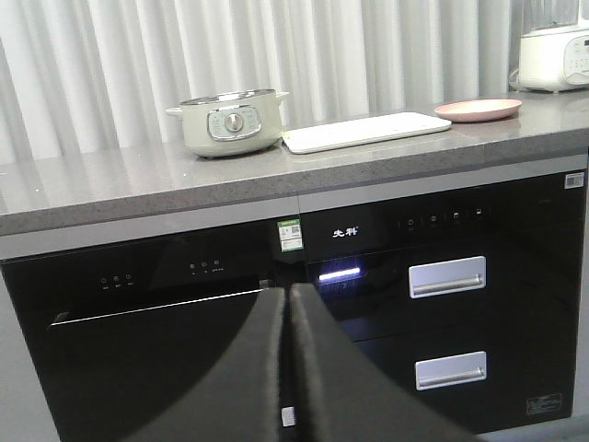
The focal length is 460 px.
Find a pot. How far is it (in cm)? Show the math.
Location: (234, 123)
Edge pixels: (183, 131), (280, 115)
Size in the image = √((280 - 183)² + (131 - 115)²) = 98 px
Physical size ≈ 23.1 cm
Distance from the camera = focal length × physical size / size in the image = 460 × 23.1 / 98 = 108.4 cm
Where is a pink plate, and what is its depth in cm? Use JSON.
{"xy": [465, 112], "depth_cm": 105.7}
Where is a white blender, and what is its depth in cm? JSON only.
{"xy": [555, 29], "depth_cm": 127.2}
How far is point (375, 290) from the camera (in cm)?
96.5
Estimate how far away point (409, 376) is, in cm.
103.9
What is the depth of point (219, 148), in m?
1.033
